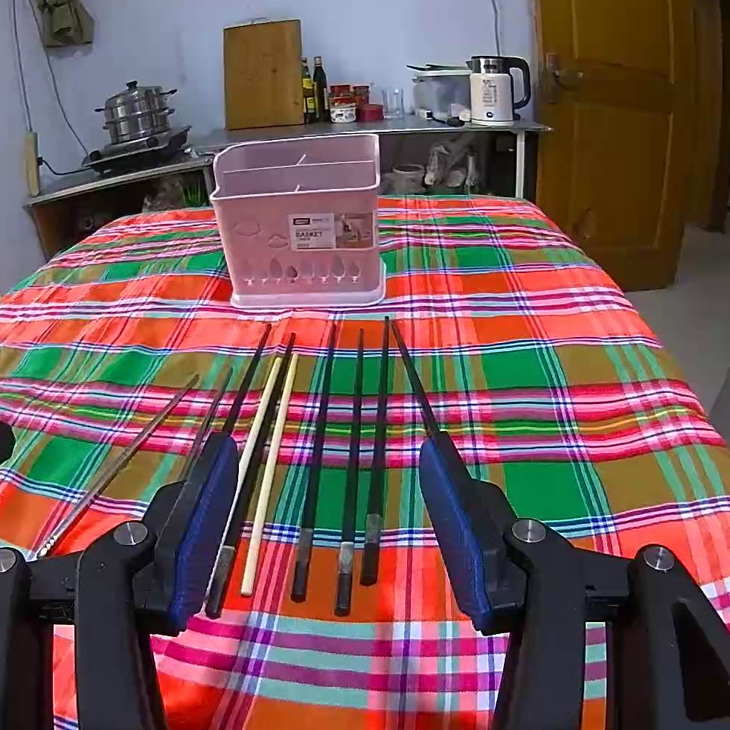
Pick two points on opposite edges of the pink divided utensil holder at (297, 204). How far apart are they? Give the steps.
Real span ≈ 13.9 cm
Edge pixels: (218, 226), (376, 219)
Span in pixels = sqrt((376 - 218)^2 + (226 - 219)^2) = 158 px
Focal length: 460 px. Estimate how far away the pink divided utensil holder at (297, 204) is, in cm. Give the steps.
Depth = focal length * real span / span in pixels = 460 * 13.9 / 158 = 40.5 cm
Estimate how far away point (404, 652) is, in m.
0.16
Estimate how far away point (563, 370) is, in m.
0.29
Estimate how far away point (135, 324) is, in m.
0.42
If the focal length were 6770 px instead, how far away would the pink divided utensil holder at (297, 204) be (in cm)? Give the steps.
Depth = focal length * real span / span in pixels = 6770 * 13.9 / 158 = 595.6 cm
